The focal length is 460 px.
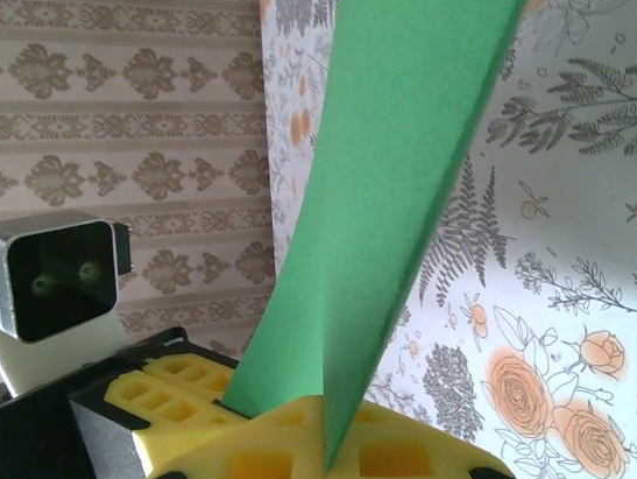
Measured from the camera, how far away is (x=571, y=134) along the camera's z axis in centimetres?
17.7

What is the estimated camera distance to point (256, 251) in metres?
0.722

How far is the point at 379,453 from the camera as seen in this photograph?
0.230 feet

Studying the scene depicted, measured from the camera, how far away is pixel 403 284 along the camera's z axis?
61 millimetres

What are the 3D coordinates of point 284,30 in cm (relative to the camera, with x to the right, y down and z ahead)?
(-4.0, -24.6, 53.7)

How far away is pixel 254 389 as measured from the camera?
0.144 m

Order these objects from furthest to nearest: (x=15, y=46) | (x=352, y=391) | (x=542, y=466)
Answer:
(x=15, y=46) > (x=542, y=466) > (x=352, y=391)

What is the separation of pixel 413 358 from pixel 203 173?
0.473 metres

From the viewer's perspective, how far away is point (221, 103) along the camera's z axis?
0.675 metres

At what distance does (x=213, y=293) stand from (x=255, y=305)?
0.071m

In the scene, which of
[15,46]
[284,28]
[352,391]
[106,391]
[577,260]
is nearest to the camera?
[352,391]

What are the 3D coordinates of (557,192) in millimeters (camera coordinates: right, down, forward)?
(99, -19, 187)

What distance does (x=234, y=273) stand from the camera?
71.5cm

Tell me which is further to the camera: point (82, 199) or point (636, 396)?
point (82, 199)

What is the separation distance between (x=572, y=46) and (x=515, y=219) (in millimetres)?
75

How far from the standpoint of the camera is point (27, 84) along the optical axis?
0.593 metres

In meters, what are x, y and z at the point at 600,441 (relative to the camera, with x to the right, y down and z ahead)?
(0.112, 0.080, 0.177)

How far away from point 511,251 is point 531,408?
7.4cm

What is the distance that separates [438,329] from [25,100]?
60.6 centimetres

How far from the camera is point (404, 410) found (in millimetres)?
334

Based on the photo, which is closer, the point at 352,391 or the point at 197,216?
the point at 352,391

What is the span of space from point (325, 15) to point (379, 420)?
1.325 ft
